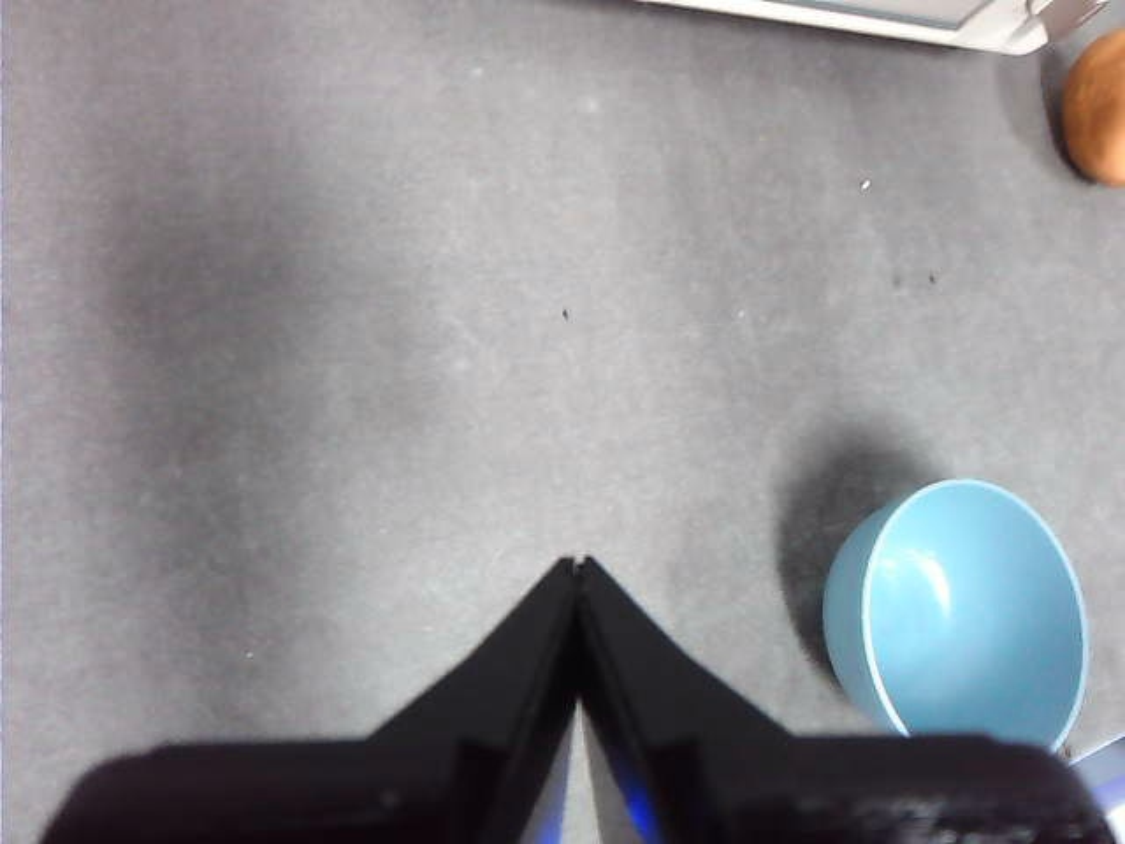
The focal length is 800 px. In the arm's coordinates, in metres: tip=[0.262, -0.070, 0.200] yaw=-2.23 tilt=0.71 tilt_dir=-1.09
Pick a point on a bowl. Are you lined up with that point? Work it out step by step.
Bowl: pixel (958, 612)
Where the gripper would land if lowered vertically: (407, 635)
Gap right in the picture ≈ 0.251 m
Gap up in the picture ≈ 0.010 m
Picture right, in the arm's axes = (cos(yaw), sin(yaw)) = (cos(-2.23), sin(-2.23)) = (-0.612, -0.790)
Picture up, in the arm's axes = (-sin(yaw), cos(yaw)) = (0.790, -0.612)
Move = gap right · picture right + gap up · picture up = 0.251 · (-0.612, -0.790) + 0.010 · (0.790, -0.612) = (-0.146, -0.204) m
Target = tip + move = (0.262, -0.070) + (-0.146, -0.204) = (0.116, -0.274) m
Length of the move = √((-0.146)² + (-0.204)²) = 0.251 m
Lined up (within 0.02 m)? 0.251 ≥ 0.02, so no
